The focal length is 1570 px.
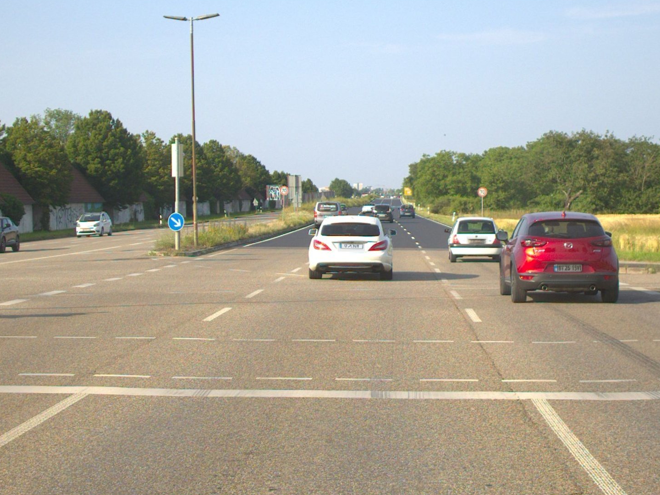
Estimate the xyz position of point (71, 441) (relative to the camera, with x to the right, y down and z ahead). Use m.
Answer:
(-1.77, 1.32, 10.75)

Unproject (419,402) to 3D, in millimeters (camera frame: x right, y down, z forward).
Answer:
(751, 1294, 13235)

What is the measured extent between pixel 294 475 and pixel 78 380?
5494mm

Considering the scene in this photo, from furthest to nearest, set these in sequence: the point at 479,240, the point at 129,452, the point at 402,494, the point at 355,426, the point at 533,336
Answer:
the point at 479,240, the point at 533,336, the point at 355,426, the point at 129,452, the point at 402,494

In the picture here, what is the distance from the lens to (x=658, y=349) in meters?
18.3

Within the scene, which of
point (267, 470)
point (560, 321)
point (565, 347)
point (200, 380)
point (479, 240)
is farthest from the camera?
point (479, 240)

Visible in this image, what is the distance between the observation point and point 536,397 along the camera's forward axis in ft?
44.8

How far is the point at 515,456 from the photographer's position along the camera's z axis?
10.2m

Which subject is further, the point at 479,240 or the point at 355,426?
the point at 479,240

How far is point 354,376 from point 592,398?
2.59m

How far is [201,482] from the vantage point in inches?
356

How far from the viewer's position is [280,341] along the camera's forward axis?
19384 mm

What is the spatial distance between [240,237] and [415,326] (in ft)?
141

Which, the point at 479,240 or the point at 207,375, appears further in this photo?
the point at 479,240

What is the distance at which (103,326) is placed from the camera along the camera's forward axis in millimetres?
21464

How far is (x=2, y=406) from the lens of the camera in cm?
1264

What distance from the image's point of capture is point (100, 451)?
1022cm

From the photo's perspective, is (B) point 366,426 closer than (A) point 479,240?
Yes

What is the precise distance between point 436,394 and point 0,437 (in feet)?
14.4

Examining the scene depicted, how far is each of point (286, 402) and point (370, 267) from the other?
20.3 m

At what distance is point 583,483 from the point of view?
363 inches

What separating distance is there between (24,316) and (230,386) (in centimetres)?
990

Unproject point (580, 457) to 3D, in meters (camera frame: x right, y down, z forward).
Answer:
(1.63, 1.36, 10.25)
